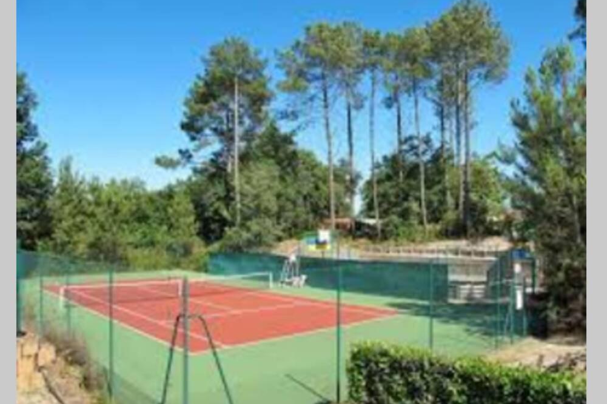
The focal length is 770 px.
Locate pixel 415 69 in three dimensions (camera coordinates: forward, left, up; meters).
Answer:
(52.09, -7.57, 8.92)

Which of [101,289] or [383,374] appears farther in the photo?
[101,289]

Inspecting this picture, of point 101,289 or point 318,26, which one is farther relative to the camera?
point 318,26

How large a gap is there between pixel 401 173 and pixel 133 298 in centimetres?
3203

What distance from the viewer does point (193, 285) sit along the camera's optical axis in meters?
32.5

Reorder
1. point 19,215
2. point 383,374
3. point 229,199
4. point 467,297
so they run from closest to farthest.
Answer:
point 383,374 → point 467,297 → point 19,215 → point 229,199

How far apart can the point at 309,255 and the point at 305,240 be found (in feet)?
14.8

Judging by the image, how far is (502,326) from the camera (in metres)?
18.1

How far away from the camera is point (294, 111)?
54.0m

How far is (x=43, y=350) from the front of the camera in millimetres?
13517

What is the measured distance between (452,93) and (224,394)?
4240 cm

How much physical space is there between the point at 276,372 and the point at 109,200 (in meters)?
29.6

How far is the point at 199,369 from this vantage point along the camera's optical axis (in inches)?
593

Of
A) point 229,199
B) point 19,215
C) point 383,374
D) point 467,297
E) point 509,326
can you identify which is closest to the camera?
point 383,374

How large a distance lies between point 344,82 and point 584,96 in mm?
34321

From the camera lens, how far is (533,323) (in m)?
18.9

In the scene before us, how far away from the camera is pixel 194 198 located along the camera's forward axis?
54.6m

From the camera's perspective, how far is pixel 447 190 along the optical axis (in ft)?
176

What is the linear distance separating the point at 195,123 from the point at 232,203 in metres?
8.50

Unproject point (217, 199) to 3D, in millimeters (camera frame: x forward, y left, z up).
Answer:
(53765, 5996, 169)

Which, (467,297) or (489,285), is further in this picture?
(467,297)

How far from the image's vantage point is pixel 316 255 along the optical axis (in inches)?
1549

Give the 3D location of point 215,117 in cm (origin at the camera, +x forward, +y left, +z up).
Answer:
(5653, 644, 617)
